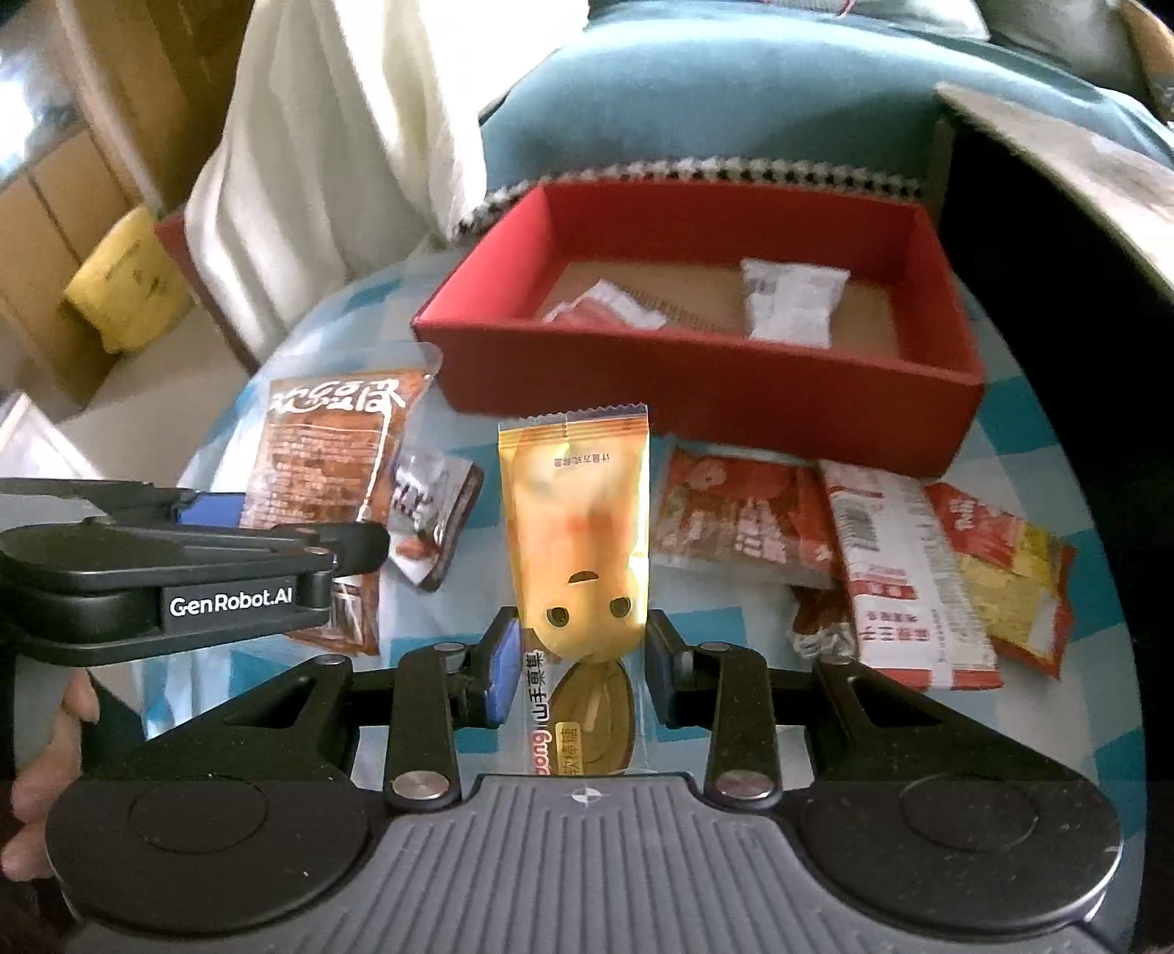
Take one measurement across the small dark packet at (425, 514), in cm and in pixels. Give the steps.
True size ≈ 6.5 cm
Edge pixels: (405, 577), (446, 454)
Size in the image = √((446 − 405)² + (577 − 454)²) = 130 px
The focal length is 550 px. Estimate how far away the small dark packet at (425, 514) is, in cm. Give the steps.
Depth = focal length × true size / size in the image = 550 × 6.5 / 130 = 27.5 cm
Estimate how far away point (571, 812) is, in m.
0.052
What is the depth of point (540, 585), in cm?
13.4
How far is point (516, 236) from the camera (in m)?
0.343
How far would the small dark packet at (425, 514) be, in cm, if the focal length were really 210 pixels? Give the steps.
Depth = focal length × true size / size in the image = 210 × 6.5 / 130 = 10.5 cm
